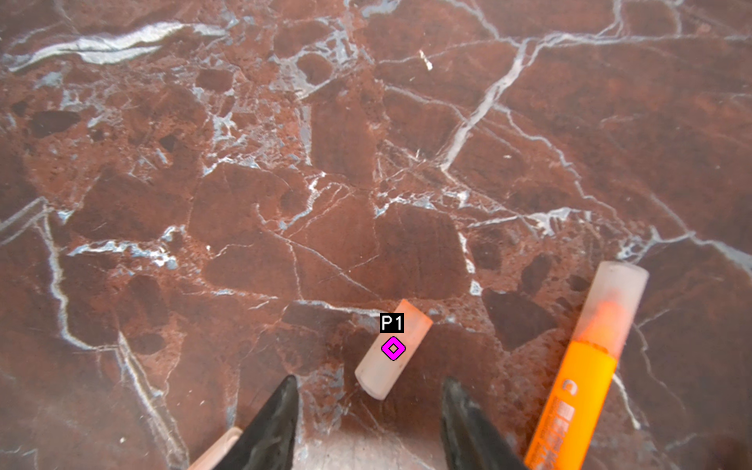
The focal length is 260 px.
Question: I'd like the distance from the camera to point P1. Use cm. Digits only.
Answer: 10.6

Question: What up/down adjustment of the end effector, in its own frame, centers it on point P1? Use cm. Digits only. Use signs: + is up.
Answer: 0.3

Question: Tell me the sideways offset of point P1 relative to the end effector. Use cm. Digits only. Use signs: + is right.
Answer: 1.2

